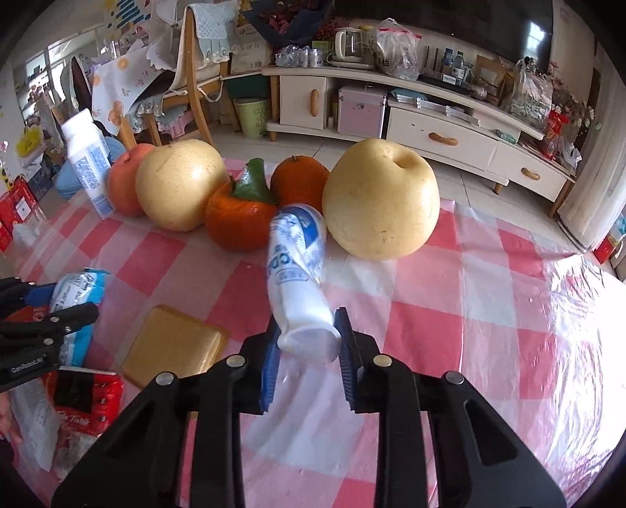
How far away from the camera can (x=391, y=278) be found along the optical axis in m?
0.159

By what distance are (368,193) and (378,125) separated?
1045 mm

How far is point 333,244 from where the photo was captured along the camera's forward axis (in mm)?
179

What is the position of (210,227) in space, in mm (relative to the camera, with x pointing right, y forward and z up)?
(-72, 163, 20)

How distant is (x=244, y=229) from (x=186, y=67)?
1230 mm

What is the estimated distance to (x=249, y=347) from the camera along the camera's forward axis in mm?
89

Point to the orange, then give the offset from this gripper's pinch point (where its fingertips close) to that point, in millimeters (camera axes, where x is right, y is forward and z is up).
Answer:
(241, 218), offset (-46, 23, 60)

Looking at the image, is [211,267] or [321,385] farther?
[211,267]

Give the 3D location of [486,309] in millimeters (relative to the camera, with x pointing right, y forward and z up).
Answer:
(130, 138, -40)

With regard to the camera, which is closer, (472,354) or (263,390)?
(263,390)

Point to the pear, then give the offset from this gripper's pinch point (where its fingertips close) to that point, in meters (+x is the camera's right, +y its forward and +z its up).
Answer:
[382,203], offset (0.039, -0.003, 0.065)

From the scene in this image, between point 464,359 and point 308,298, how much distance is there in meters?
0.111

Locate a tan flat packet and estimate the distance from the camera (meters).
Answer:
(174, 346), 0.119 meters

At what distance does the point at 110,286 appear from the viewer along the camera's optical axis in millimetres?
155

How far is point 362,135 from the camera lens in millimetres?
1027

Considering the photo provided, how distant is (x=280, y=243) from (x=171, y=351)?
0.092 meters

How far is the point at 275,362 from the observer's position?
9.0 cm

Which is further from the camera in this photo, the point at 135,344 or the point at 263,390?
the point at 135,344

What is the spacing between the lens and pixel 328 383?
117 mm

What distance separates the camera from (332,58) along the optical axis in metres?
0.849

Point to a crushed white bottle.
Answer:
(299, 269)
